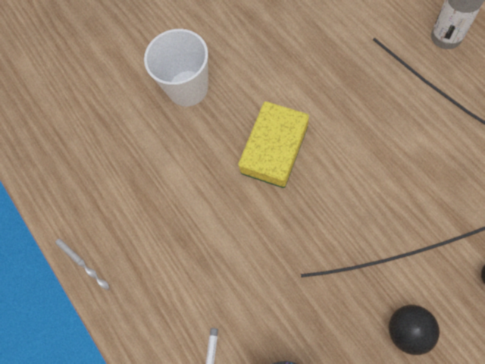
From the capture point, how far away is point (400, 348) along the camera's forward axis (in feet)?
1.867

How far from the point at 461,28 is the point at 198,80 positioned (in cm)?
36.8

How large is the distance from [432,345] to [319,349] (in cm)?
13.1

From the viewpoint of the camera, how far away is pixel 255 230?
665 mm

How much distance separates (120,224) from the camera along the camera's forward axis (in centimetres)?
68.4

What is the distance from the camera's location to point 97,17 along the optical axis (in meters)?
0.804

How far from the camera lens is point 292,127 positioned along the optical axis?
670mm

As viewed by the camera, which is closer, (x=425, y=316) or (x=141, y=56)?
(x=425, y=316)

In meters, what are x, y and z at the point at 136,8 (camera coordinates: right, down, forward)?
(-0.172, -0.280, 0.803)

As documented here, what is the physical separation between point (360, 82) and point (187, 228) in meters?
0.326

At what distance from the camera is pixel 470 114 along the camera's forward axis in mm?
689

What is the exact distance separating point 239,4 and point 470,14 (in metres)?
0.339

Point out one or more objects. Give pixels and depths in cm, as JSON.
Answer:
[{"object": "sponge", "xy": [273, 144], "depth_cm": 66.4}, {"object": "cup", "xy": [179, 65], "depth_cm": 73.7}]

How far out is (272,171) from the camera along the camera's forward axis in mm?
652

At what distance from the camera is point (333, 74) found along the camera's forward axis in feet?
2.402

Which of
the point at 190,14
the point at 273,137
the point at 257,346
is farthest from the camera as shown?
the point at 190,14

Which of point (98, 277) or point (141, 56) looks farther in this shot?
point (141, 56)

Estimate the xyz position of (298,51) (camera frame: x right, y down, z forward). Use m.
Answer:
(0.084, -0.196, 0.750)
